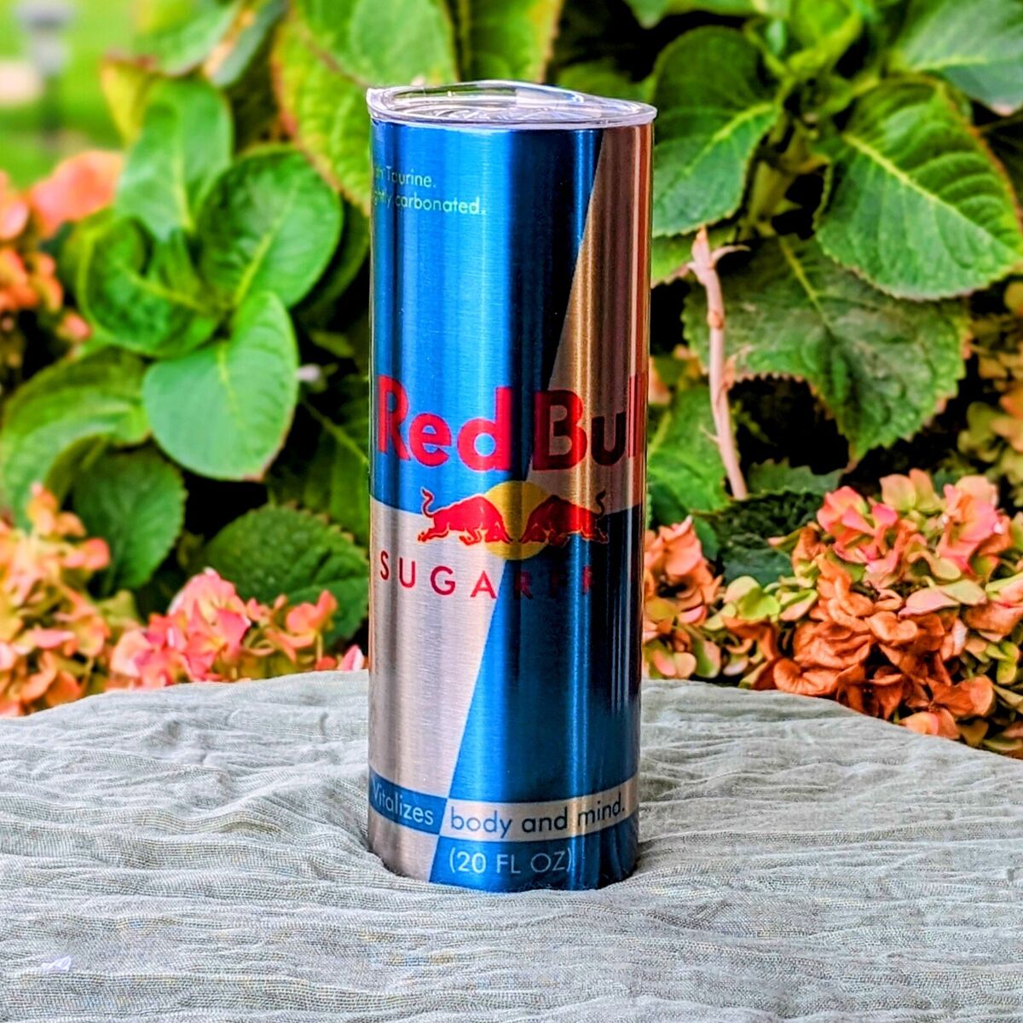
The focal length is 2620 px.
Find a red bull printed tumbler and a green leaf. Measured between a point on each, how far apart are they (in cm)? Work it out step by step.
Red bull printed tumbler: pixel (505, 481), depth ≈ 66.9 cm
Green leaf: pixel (838, 341), depth ≈ 98.7 cm
Offset in the image plane ≈ 13.7 cm
Depth offset = 98.7 - 66.9 = 31.8 cm
Total distance = √(offset in the image plane² + depth offset²) = √(13.7² + 31.8²) = 34.6 cm
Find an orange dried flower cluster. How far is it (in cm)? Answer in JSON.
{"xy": [225, 639], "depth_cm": 87.7}
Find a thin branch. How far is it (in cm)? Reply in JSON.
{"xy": [717, 356], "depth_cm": 91.6}
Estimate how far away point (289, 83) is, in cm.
110.6
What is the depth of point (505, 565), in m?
0.674
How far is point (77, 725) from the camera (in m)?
0.777
